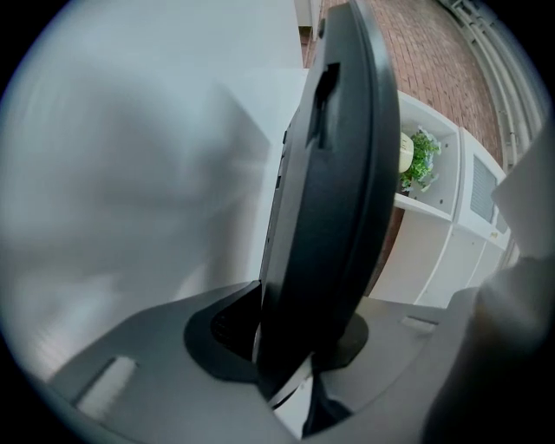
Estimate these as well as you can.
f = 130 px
distance camera to the spot at x=248, y=212: 15 centimeters
viewer distance to the spot at x=166, y=300: 7 centimeters
distance camera to the spot at x=395, y=259: 43 centimeters
